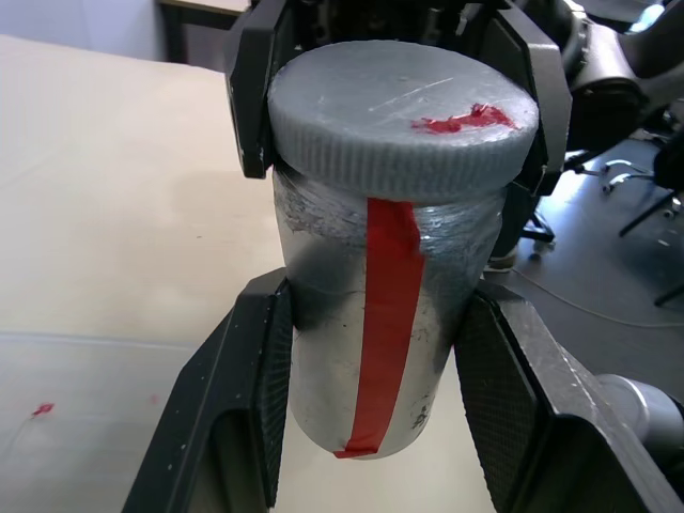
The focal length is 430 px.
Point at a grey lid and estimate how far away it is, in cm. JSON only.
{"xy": [350, 104], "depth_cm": 6.8}
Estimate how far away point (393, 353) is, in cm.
8.2
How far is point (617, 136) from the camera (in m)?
0.283
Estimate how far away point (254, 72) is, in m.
0.084
